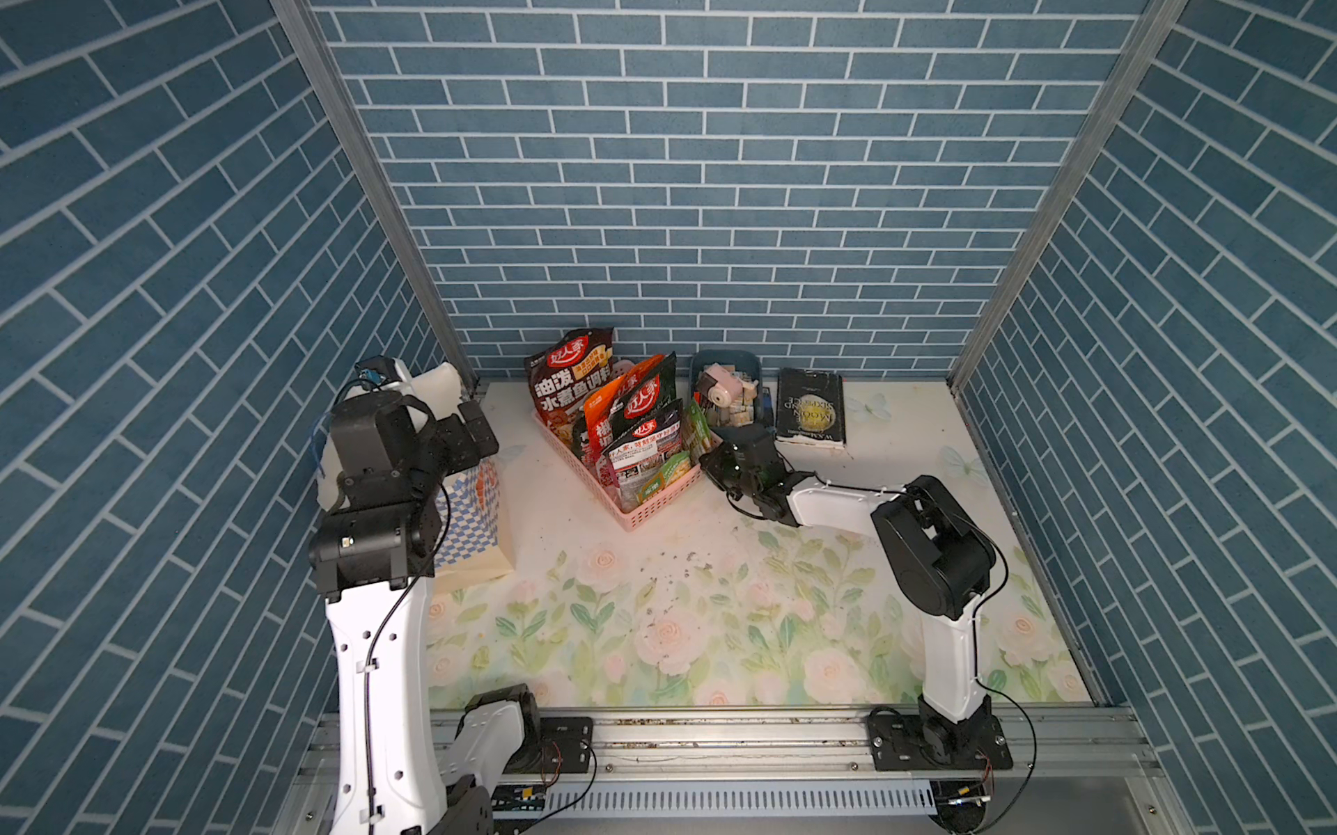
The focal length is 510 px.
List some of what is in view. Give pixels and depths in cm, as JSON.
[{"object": "green small condiment packet", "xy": [670, 468], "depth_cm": 93.2}, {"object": "black moon book", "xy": [810, 403], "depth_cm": 116.8}, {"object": "aluminium base rail", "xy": [1033, 764], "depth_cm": 69.4}, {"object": "pink tape roll", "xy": [727, 390], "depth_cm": 111.3}]
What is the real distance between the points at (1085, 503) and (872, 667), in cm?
46.4
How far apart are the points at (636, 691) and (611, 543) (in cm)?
26.2
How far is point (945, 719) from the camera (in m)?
0.65
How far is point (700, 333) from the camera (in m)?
1.18
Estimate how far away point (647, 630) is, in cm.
86.7
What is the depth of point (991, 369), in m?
1.15
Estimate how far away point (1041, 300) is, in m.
0.99
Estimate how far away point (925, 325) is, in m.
1.17
